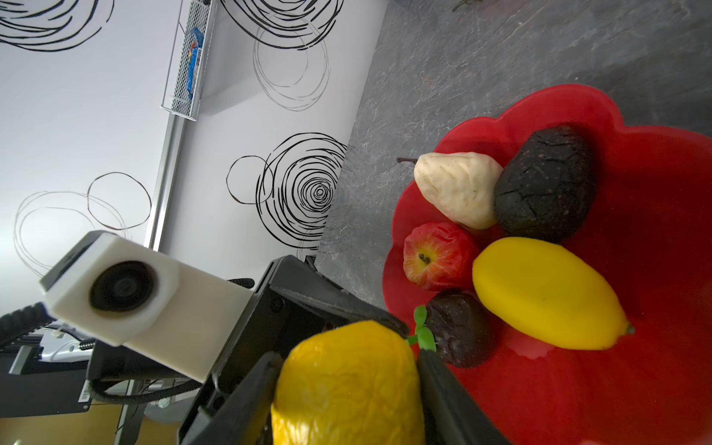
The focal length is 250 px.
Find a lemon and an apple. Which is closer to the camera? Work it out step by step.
Lemon: pixel (347, 393), depth ~ 6.8 cm
Apple: pixel (441, 251), depth ~ 22.1 cm
Compare the depths: 6.8 < 22.1
Answer: lemon
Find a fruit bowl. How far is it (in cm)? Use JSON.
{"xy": [629, 394], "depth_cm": 13.3}
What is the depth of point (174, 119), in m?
0.55
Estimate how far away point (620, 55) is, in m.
0.19
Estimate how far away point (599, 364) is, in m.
0.15
